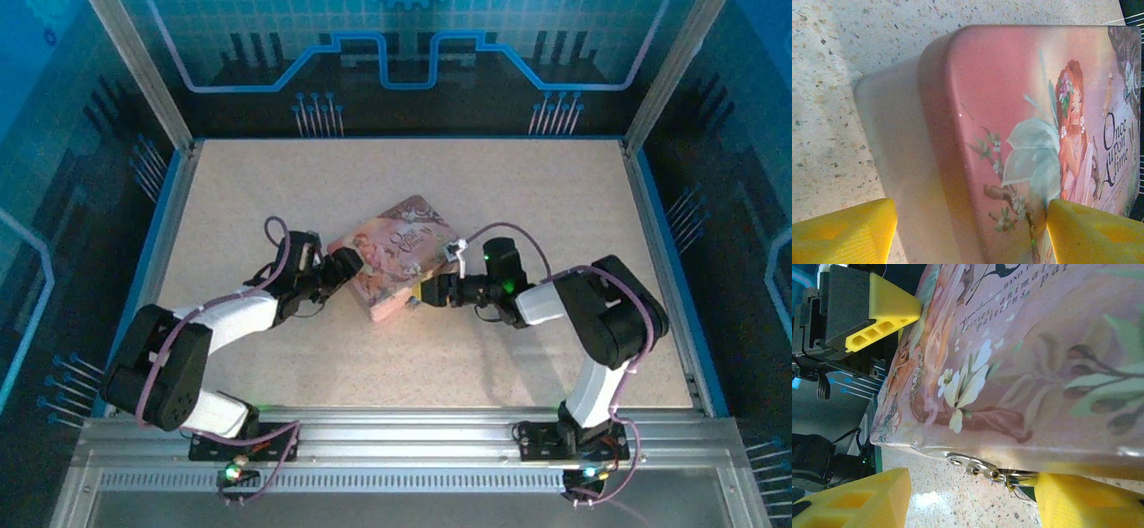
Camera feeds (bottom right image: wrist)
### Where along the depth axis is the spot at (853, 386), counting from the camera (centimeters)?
67 cm

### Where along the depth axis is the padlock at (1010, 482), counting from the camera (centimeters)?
8 cm

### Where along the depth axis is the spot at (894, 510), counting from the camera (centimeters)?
8 cm

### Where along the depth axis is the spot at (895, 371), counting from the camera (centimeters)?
16 cm

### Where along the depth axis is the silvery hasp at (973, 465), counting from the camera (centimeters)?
7 cm

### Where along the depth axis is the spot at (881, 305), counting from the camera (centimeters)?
15 cm

